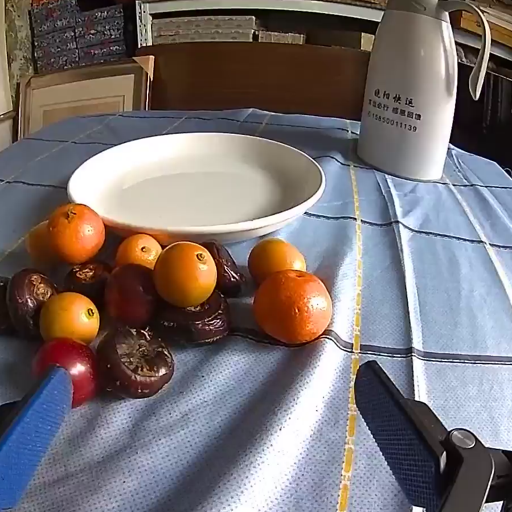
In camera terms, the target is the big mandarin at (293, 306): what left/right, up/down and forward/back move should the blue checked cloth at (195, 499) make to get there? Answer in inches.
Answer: right: 2.1, up: 3.2, forward: 2.4
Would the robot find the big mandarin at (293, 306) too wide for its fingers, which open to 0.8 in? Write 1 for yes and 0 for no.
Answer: 1
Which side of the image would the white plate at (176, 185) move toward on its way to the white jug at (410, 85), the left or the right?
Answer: right
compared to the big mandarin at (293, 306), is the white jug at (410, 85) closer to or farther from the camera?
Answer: farther
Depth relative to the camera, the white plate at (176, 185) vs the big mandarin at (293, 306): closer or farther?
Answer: farther
